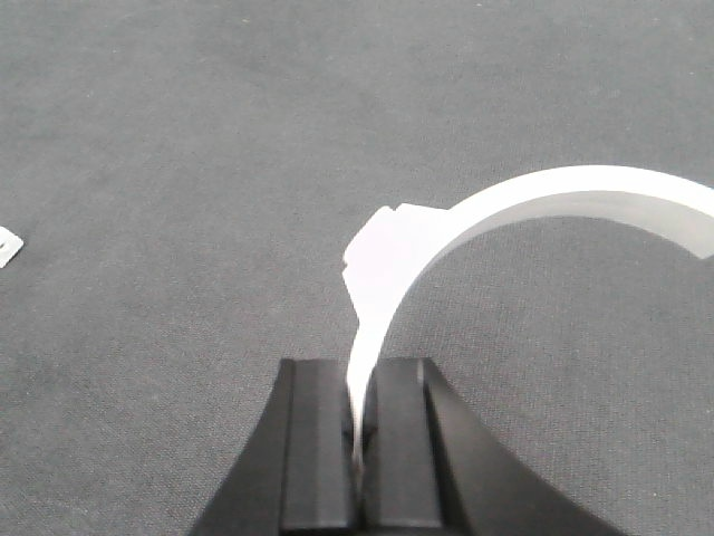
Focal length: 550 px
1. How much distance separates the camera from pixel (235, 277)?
39.9 centimeters.
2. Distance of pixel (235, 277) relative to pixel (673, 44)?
Close to 46.4 centimeters.
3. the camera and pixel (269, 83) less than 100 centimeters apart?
Yep
